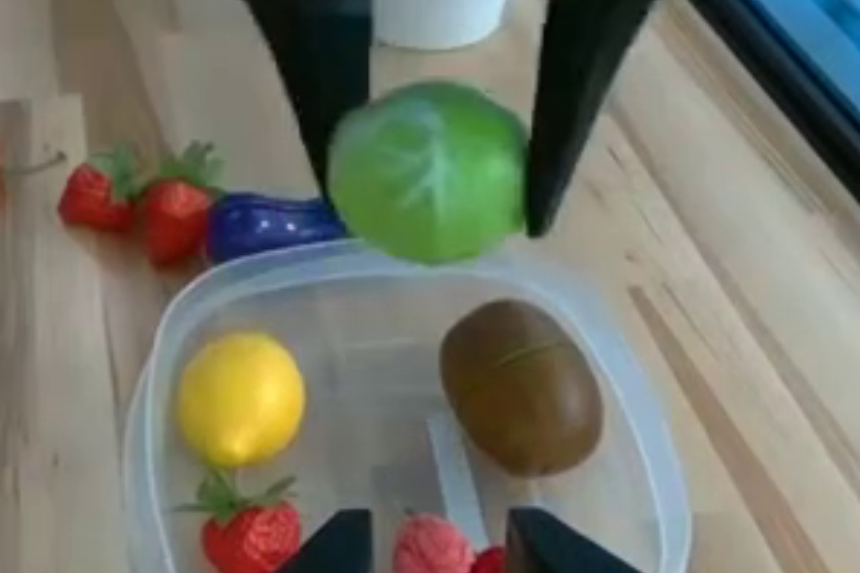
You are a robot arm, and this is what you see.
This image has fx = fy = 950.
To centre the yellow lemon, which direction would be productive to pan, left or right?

Left.

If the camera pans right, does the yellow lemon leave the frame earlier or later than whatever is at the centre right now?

Earlier.

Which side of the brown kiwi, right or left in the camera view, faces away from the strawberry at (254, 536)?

Right.

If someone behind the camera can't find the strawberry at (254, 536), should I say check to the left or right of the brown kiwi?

Left.

